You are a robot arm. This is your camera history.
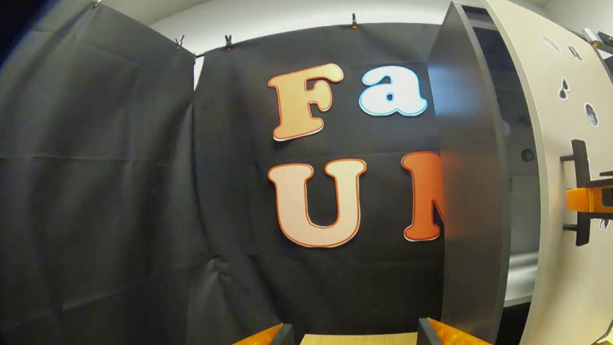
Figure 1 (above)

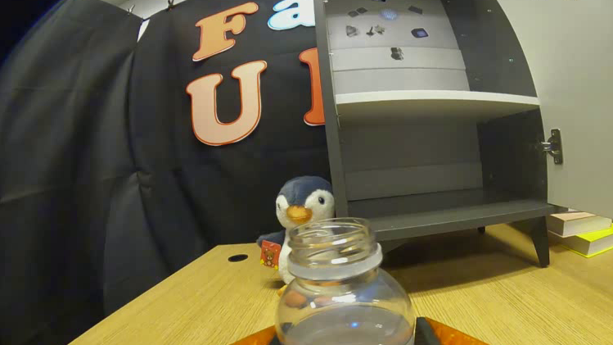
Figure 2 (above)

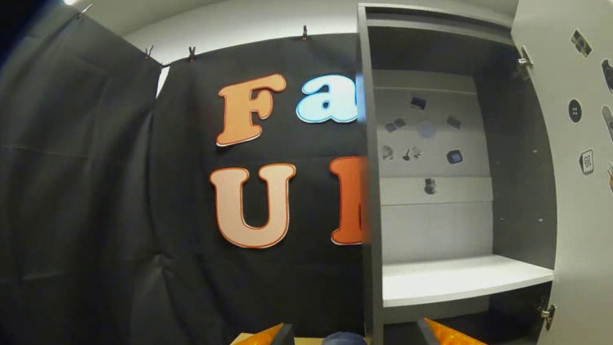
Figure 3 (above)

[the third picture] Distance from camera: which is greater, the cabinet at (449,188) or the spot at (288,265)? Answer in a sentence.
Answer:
It's the spot at (288,265).
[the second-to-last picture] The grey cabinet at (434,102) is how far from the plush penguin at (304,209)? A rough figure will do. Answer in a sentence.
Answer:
It's about 260 mm.
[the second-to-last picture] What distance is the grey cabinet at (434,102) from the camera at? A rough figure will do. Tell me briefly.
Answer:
Roughly 326 mm.
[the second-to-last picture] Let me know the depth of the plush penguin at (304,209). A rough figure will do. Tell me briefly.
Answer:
Depth: 389 mm.
